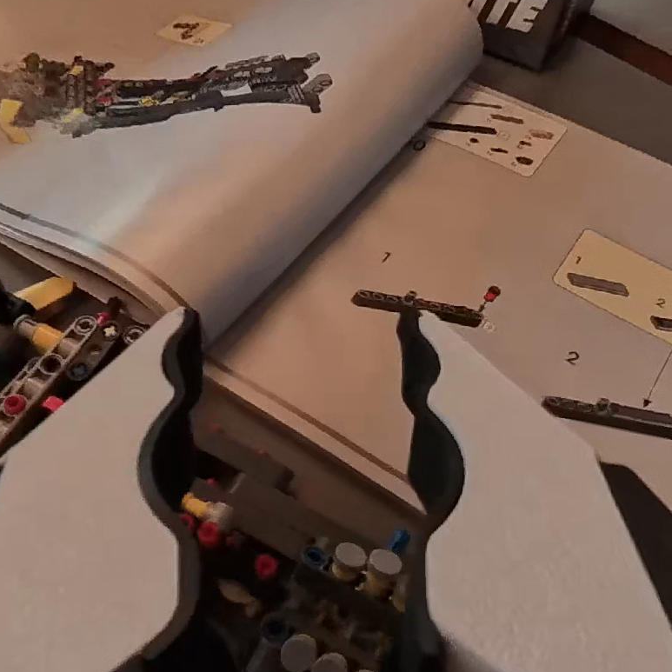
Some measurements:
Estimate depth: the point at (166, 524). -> 8.3 cm
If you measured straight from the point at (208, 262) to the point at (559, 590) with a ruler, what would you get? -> 17.5 cm
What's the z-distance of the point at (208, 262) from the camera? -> 22.9 cm
